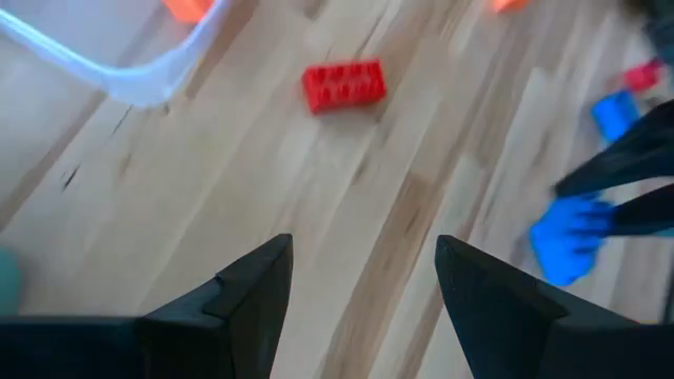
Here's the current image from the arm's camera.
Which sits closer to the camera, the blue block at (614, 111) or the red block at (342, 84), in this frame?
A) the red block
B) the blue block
A)
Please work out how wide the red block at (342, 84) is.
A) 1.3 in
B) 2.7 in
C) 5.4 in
A)
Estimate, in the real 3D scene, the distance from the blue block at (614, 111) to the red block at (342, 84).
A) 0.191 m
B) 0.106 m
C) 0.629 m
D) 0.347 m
D)
